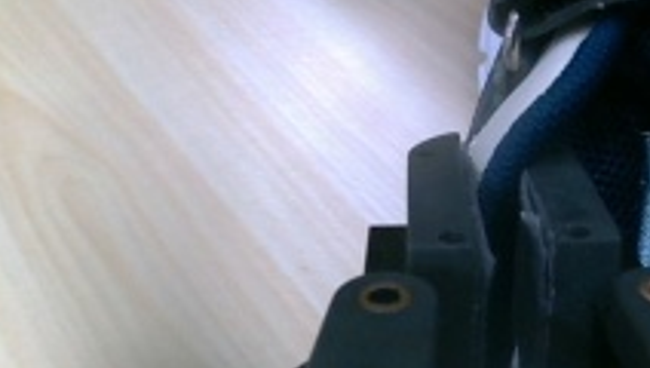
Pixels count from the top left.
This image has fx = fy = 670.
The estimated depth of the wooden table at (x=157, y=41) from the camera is 24.8 centimeters.
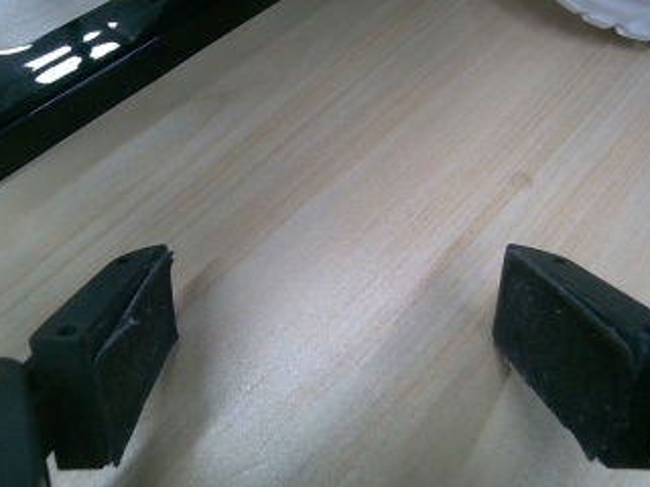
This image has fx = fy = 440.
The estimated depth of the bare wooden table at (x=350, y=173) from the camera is 12.9 centimeters.
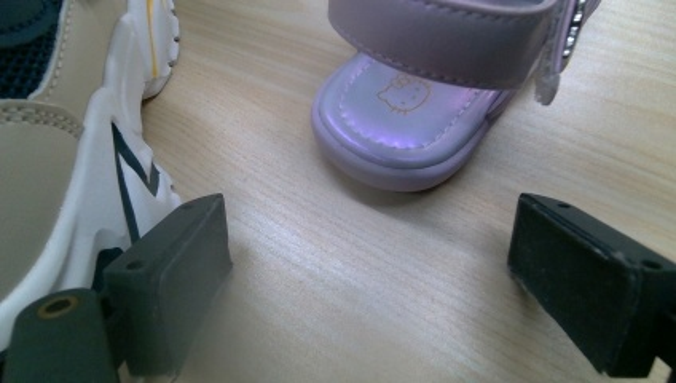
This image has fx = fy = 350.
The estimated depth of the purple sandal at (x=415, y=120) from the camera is 10.8 centimeters.
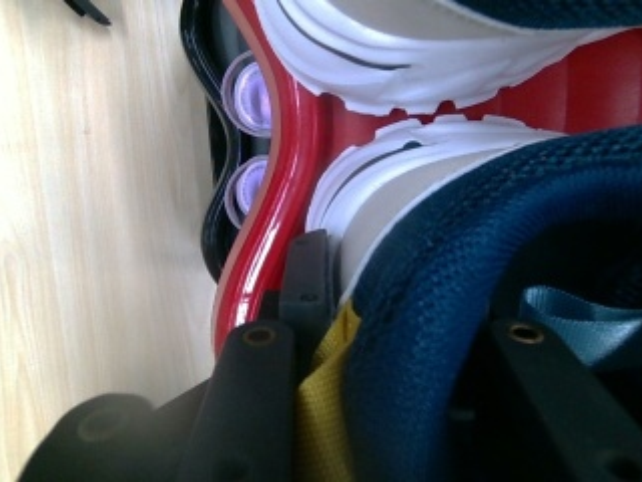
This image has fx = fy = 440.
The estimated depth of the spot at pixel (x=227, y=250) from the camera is 35.3 centimeters.
